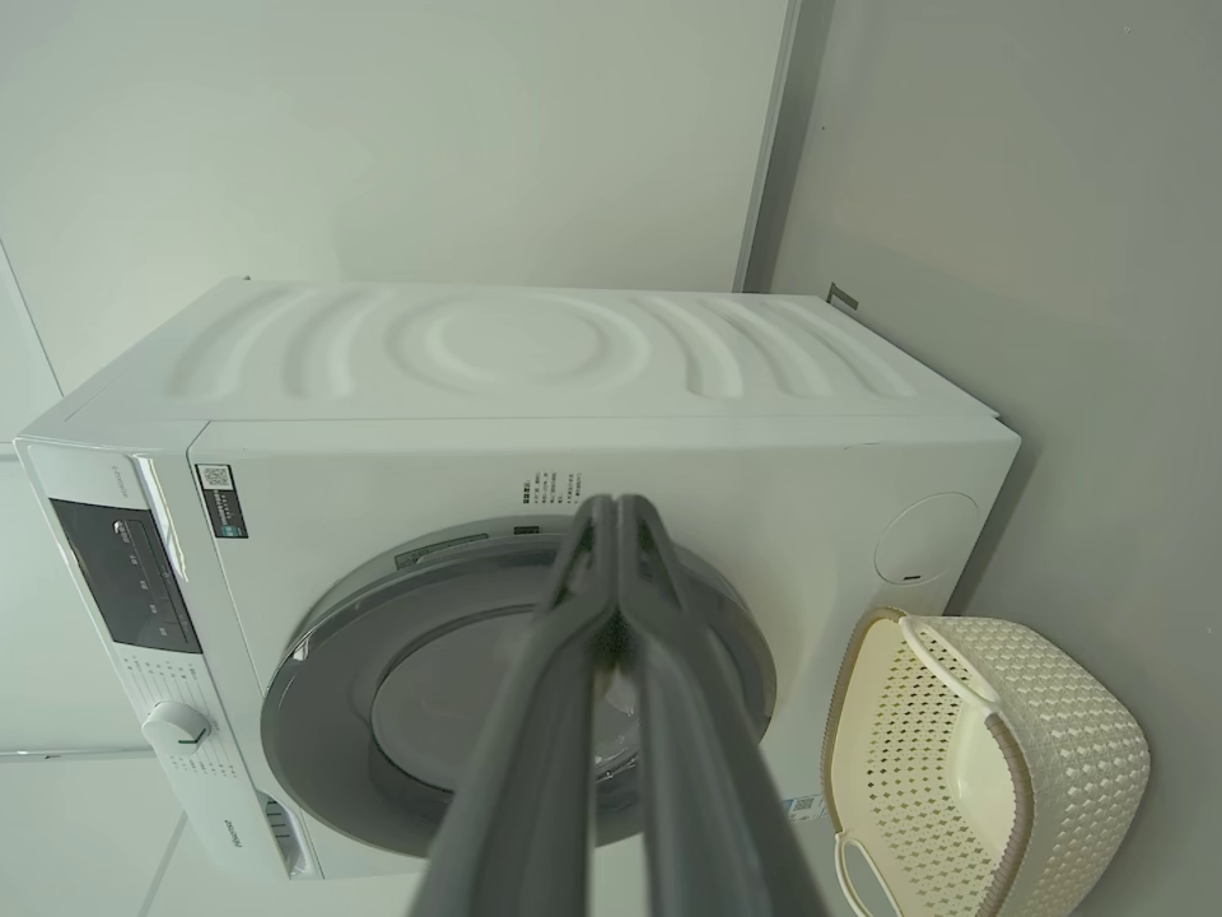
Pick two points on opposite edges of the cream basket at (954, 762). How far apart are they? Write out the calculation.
Physical size: about 27.8 cm
Edges: (824, 762), (1148, 762)
Apparent size = 1148 - 824 = 324 px
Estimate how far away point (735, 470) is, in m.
0.488
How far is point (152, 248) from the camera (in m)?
0.851
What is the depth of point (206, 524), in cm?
45.4
